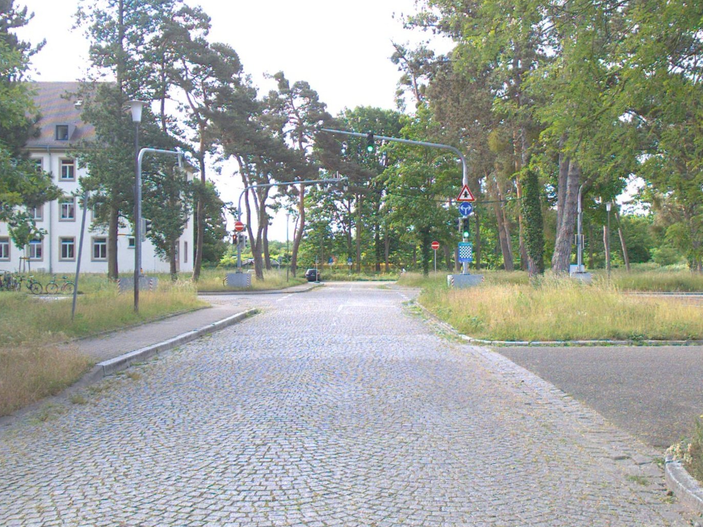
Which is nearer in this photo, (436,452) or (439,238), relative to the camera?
(436,452)

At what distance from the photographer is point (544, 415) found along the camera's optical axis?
8897mm

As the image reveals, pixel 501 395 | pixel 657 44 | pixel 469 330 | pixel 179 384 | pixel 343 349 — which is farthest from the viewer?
pixel 469 330

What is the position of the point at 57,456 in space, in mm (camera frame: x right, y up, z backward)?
(-2474, -1552, -7016)

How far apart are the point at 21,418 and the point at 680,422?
6998 millimetres

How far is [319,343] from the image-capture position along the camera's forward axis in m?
16.3

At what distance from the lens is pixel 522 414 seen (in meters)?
8.81

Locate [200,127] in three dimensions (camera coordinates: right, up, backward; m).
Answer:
(-10.84, 9.32, -59.37)

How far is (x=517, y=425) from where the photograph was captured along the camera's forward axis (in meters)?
8.10

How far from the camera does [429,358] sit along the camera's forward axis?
1369cm

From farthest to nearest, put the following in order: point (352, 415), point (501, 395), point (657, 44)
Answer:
point (501, 395) → point (352, 415) → point (657, 44)

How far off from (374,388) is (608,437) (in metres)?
3.30

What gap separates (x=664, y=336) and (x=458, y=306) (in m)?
7.61

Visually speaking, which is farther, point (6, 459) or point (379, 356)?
point (379, 356)

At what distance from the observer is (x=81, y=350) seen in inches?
563

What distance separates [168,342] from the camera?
53.4 ft

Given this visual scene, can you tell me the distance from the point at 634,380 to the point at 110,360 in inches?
309

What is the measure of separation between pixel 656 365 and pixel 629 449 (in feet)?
18.2

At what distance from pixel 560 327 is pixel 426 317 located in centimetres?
935

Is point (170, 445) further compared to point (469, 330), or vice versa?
point (469, 330)

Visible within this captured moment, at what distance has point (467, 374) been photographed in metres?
11.8

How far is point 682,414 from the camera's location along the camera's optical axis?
8.58 meters

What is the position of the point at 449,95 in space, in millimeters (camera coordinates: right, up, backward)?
(4732, 7730, -39609)
